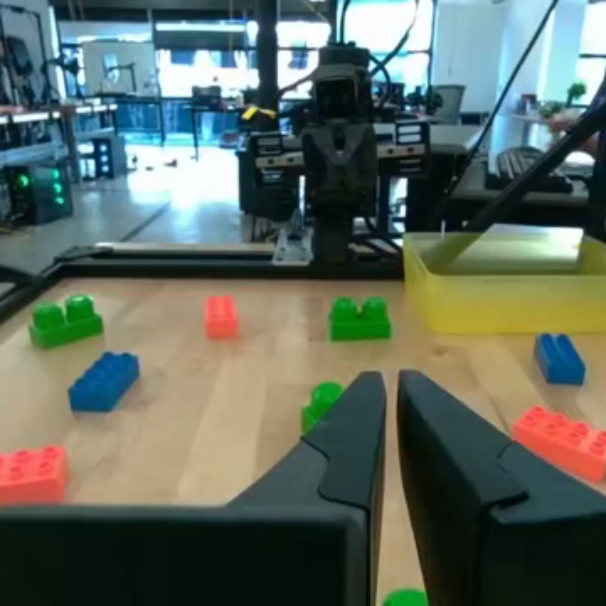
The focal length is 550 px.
Operator: From this camera angle, which side of the blue block at x=106, y=379 should you search to find the orange block at x=571, y=445: right or left?
Robot: right
Operator: Treated as a south-up map, would the green block at x=58, y=329 lie to the north of the orange block at x=571, y=445?
Robot: no
Operator: Dragging the green block at x=58, y=329 to the right in the image: away from the centre or toward the centre?
Robot: toward the centre
Operator: If the arm is centered on the orange block at x=571, y=445 and needs to be centered on the green block at x=58, y=329, does it move right or left in the camera view?
Robot: left
